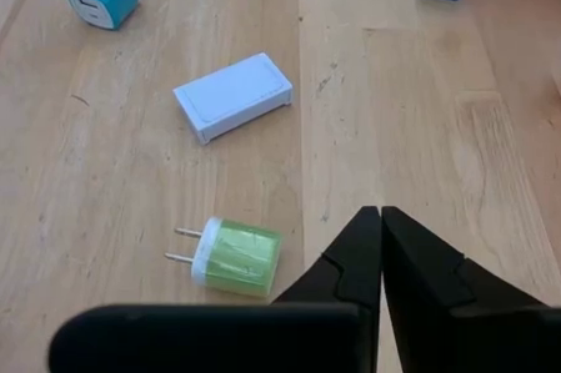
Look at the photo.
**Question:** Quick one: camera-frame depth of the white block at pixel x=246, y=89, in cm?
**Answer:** It's about 24.1 centimetres away.

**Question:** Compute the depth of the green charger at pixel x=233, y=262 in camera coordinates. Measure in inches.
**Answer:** It's about 7.0 inches away.

